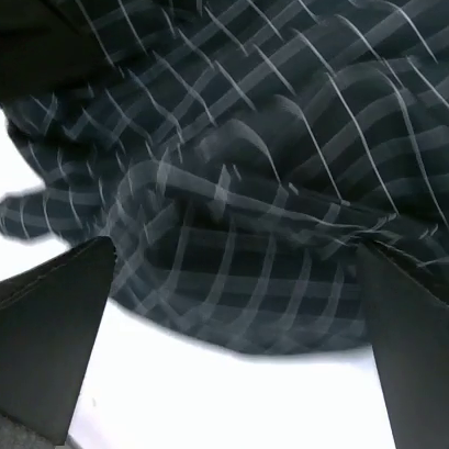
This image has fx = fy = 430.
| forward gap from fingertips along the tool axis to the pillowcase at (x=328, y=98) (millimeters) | 35 |
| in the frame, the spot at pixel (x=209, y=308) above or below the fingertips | below |
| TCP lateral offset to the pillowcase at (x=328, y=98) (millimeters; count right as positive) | +32 |
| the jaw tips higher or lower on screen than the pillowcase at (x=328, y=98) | lower |
